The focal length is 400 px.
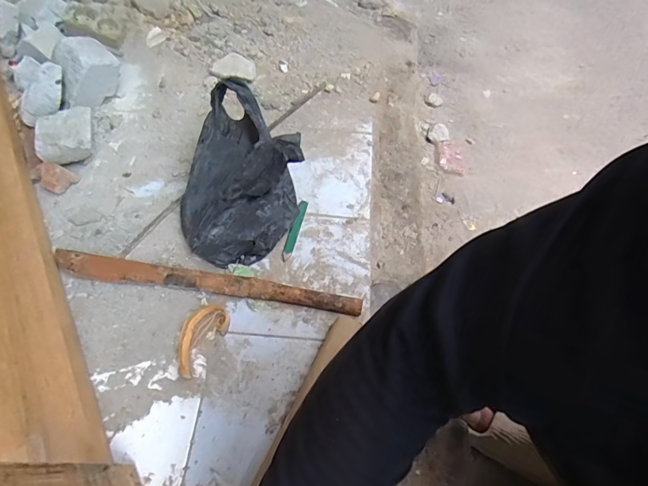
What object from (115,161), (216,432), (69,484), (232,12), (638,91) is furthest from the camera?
(638,91)

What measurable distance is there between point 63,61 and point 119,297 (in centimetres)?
42.7

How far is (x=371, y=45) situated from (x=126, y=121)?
54.4 cm

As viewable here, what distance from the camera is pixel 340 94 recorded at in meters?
0.793

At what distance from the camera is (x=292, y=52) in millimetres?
857

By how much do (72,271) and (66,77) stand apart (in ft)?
1.161

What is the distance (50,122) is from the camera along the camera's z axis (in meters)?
0.609

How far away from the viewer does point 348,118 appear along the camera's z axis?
0.758m

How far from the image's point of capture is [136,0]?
2.901ft

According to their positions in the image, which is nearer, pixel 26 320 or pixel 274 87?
pixel 26 320

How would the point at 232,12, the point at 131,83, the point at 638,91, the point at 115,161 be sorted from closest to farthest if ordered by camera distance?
the point at 115,161 → the point at 131,83 → the point at 232,12 → the point at 638,91

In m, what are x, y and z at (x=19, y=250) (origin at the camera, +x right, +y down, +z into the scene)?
(-0.387, 0.009, 0.504)

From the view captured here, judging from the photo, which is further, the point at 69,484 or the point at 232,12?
the point at 232,12

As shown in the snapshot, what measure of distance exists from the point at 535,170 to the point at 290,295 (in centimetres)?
66.5

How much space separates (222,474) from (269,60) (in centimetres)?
75.2

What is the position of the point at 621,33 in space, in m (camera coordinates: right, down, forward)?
(0.925, -0.651, 1.234)

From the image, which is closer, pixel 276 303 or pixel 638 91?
pixel 276 303

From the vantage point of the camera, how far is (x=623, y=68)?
1115mm

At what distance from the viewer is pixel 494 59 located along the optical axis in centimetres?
111.3

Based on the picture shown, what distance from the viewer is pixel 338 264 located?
0.578 m

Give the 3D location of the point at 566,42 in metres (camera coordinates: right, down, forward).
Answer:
(0.720, -0.597, 1.179)

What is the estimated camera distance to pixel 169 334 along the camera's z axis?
1.675ft

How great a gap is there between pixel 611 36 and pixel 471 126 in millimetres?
696
